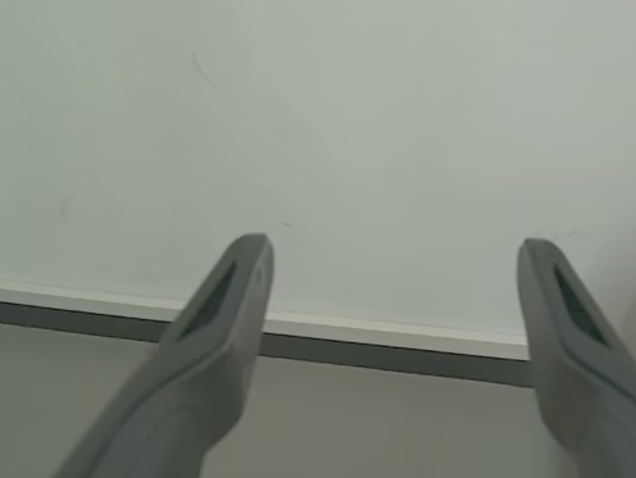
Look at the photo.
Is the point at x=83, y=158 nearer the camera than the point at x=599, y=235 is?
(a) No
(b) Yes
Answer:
(a)
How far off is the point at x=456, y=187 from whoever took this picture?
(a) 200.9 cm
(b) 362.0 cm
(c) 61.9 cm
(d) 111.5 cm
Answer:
(c)
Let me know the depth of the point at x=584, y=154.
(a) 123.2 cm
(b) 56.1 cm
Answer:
(b)
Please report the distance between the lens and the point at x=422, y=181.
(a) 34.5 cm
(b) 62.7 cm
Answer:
(b)
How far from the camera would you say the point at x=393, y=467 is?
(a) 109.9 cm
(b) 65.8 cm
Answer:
(b)
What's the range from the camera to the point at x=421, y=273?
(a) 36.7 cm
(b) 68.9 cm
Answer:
(b)
